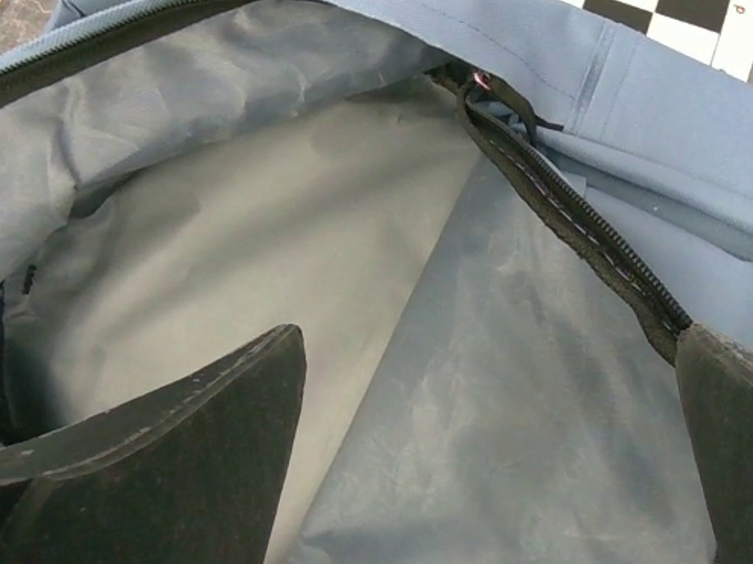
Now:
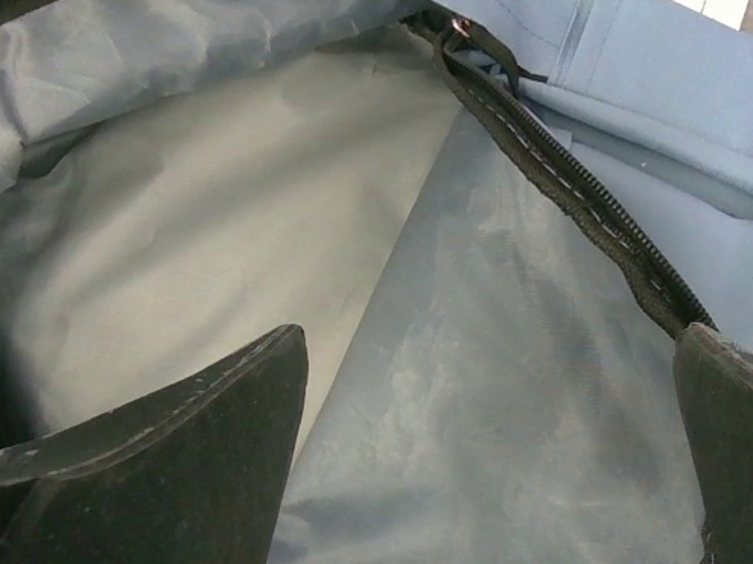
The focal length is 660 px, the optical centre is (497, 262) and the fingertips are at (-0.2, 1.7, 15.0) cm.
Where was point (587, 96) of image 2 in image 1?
[601, 144]
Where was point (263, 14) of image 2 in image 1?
[298, 68]
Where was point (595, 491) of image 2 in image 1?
[610, 525]
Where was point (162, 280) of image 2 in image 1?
[193, 315]
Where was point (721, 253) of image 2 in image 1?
[731, 295]
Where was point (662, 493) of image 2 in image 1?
[675, 528]
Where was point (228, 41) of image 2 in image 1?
[266, 93]
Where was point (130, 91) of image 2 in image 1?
[174, 140]
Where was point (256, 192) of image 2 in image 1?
[285, 233]
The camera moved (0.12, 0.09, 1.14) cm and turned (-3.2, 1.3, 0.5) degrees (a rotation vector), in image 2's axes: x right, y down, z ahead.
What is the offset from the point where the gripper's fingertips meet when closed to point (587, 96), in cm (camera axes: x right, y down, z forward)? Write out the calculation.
In image 1: (601, 144)
Lens distortion: small
With the camera's turn undone = (601, 144) rotated by (3.2, -1.3, -0.5) degrees = (586, 105)
Shift in y = 105 − 96 = 9 px, too small to triangulate
Depth by eye ≈ 26.7 cm
Right of the camera = (x − centre x) × depth / focal length = (587 − 497) × 26.7 / 660 = 3.6 cm
Down from the camera = (y − centre y) × depth / focal length = (96 − 262) × 26.7 / 660 = -6.7 cm
Offset = (right, down, depth) − fingertips = (3.6, -6.7, 26.7) − (-0.2, 1.7, 15.0) = (3.8, -8.4, 11.7) cm
Between the fingers? no
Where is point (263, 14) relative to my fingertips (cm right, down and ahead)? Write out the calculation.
In image 1: (298, 68)
Lens distortion: small
With the camera's turn undone = (298, 68) rotated by (3.2, -1.3, -0.5) degrees = (276, 28)
Shift in y = 28 − 14 = 14 px
Pixels from centre = 28 − 262 = -234 px
Depth = (focal length × move down − pixels from centre × move ahead) / shift = (660 × 0.09 − (-234) × 1.14) / 14 = (59.4 − (-266.76)) / 14 = 326.16 / 14 = 23.3 cm
Right of the camera = (x − centre x) × depth / focal length = (263 − 497) × 23.3 / 660 = -8.3 cm
Down from the camera = (y − centre y) × depth / focal length = (14 − 262) × 23.3 / 660 = -8.8 cm
Offset = (right, down, depth) − fingertips = (-8.3, -8.8, 23.3) − (-0.2, 1.7, 15.0) = (-8.1, -10.5, 8.3) cm
Between the fingers? no
